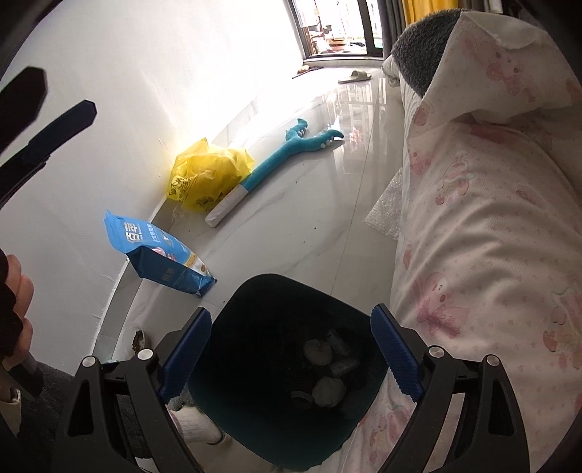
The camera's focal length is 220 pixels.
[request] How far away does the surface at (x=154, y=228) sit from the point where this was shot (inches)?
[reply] It's 21.7 inches away.
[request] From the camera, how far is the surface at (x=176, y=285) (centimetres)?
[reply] The depth is 55.1 centimetres.
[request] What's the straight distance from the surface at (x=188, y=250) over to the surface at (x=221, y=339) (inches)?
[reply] Approximately 15.7 inches.
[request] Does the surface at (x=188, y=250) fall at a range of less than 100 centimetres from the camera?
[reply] Yes.
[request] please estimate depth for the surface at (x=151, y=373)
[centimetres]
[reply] Depth: 6.1 centimetres.
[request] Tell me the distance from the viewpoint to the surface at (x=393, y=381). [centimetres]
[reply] It's 14.5 centimetres away.
